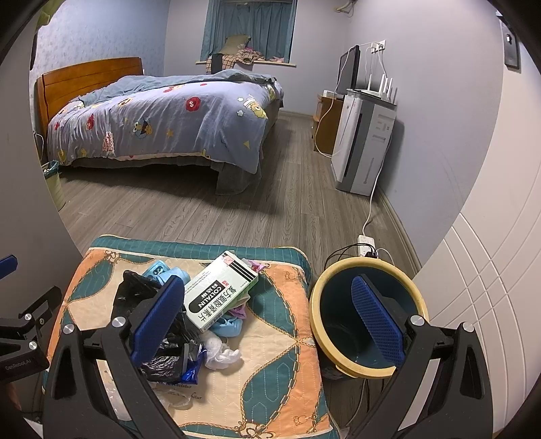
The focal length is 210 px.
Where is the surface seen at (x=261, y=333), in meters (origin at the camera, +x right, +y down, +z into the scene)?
(-0.010, 0.180, 0.300)

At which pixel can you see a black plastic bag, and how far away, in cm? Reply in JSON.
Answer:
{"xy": [135, 294], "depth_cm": 23.5}

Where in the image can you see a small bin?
(54, 182)

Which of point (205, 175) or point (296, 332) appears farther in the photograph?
point (205, 175)

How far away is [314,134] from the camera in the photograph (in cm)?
177.5

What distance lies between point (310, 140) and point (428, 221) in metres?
1.599

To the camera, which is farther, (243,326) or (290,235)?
(290,235)

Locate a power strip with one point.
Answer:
(365, 241)

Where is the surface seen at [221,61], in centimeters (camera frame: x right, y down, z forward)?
(-72.7, -252.1, 251.1)

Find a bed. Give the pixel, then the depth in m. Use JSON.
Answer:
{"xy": [162, 118], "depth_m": 0.842}

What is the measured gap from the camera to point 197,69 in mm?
2632

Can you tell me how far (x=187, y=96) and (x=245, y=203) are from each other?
23.96 inches

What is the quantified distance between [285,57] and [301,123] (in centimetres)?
122.0

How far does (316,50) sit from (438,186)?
115.87 inches

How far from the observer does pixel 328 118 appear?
4.921ft

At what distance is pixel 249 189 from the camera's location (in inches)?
43.22

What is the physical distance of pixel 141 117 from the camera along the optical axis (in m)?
0.852

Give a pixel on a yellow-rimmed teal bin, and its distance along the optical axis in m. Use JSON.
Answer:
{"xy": [337, 315], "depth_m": 0.476}

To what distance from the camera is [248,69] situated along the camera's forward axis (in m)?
2.616

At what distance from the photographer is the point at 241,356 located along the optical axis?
268mm

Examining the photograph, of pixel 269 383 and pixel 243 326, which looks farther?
pixel 243 326

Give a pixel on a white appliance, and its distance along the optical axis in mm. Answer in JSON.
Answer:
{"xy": [365, 145], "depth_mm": 1006}

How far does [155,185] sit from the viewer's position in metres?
1.044
